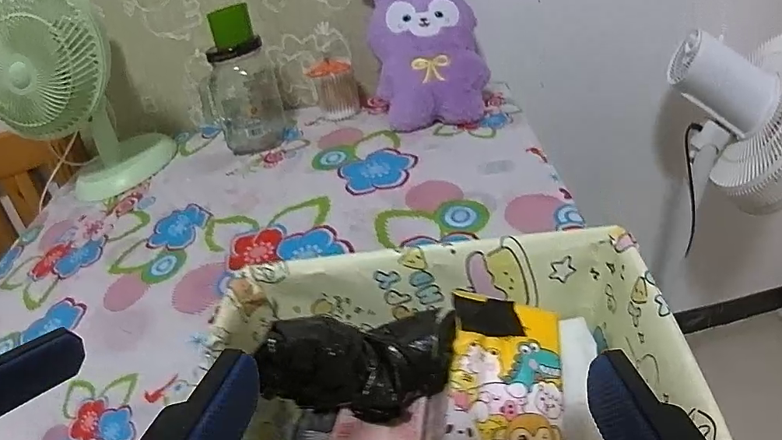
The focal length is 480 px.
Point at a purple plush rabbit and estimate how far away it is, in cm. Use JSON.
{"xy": [429, 52], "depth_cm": 54.4}
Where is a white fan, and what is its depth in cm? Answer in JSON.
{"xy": [769, 121], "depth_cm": 51.5}
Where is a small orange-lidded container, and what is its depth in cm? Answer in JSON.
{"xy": [332, 87], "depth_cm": 60.6}
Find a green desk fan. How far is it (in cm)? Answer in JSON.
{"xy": [43, 76], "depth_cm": 40.8}
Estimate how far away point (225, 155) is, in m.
0.593
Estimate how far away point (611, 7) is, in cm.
63.5
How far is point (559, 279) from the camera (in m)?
0.230
